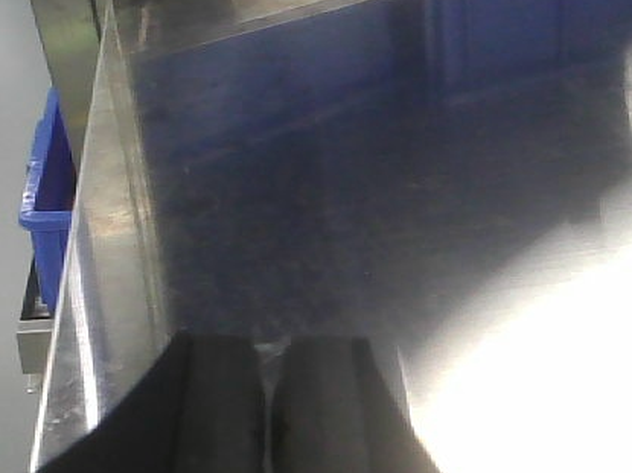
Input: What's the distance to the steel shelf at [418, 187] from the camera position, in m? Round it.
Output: 0.34 m
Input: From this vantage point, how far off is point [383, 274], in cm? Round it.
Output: 29 cm
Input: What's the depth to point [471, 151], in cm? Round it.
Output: 37 cm
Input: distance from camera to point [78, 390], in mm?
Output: 239 mm
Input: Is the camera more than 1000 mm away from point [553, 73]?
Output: no
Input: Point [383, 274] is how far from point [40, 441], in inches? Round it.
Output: 5 in
